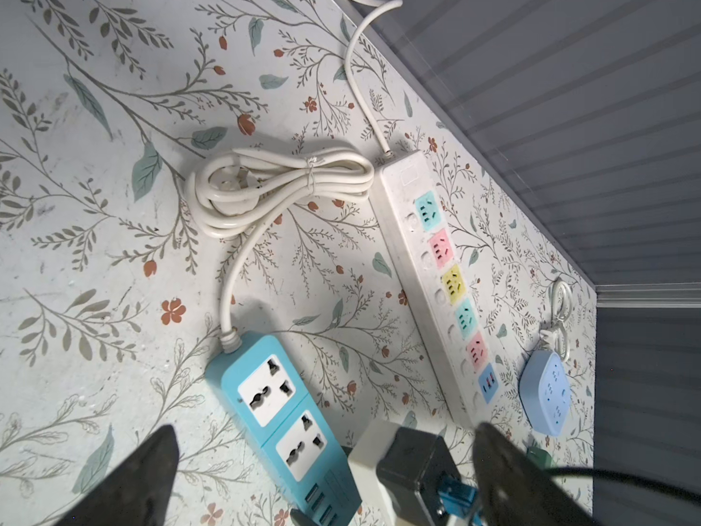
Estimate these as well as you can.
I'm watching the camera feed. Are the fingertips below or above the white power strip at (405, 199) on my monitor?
The fingertips appear below the white power strip at (405, 199) in the photo.

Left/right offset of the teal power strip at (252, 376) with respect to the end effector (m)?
0.047 m left.

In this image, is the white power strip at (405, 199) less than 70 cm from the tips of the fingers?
Yes.

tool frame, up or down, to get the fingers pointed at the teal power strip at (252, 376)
It's down in the gripper's frame.

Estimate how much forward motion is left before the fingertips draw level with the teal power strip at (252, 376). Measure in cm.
Something like 10.2 cm.

